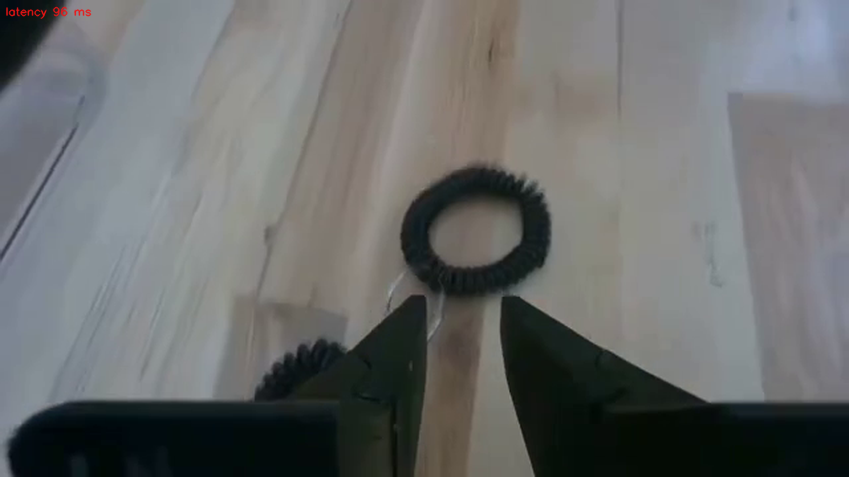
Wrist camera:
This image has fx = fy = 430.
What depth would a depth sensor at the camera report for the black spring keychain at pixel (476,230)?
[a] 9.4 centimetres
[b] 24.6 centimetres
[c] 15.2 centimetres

c

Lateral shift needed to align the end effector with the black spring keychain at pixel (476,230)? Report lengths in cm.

right: 0.7 centimetres

